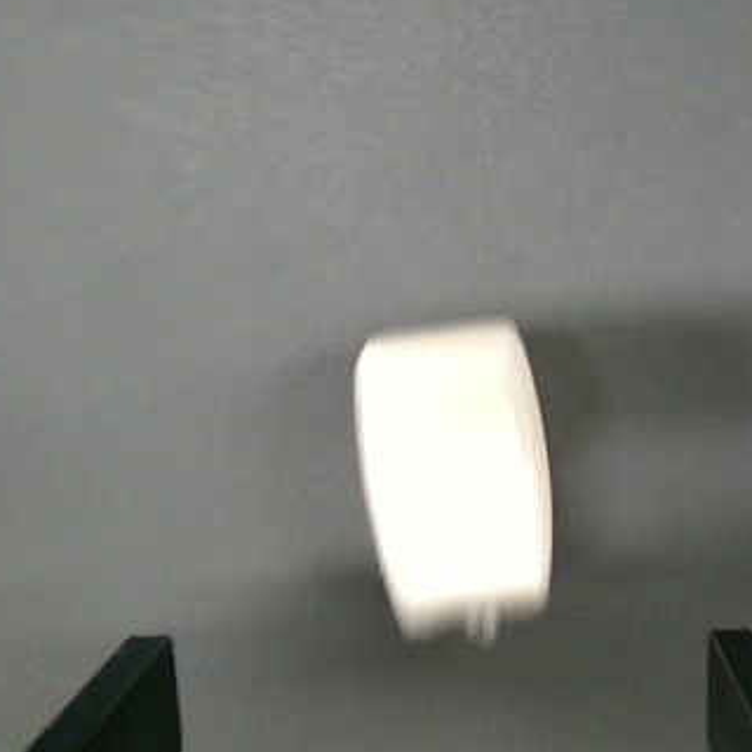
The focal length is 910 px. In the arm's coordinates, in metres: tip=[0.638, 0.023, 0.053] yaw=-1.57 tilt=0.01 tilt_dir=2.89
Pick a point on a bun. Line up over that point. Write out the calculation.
Bun: at (452, 478)
Spot straight below the gripper: (463, 572)
Offset right in the image ≈ 0.001 m
Offset up in the image ≈ 0.035 m
Image right, in the arm's axes = (cos(yaw), sin(yaw)) = (cos(-1.57), sin(-1.57)) = (0.001, -1.000)
Image up, in the arm's axes = (-sin(yaw), cos(yaw)) = (1.000, 0.001)
Move = offset right × image right + offset up × image up = 0.001 × (0.001, -1.000) + 0.035 × (1.000, 0.001) = (0.035, -0.001) m
New position = tip + move = (0.638, 0.023) + (0.035, -0.001) = (0.673, 0.022) m
Distance to move = √(0.035² + (-0.001)²) = 0.035 m
Lined up before moving (within 0.02 m)? 0.035 ≥ 0.02, so no
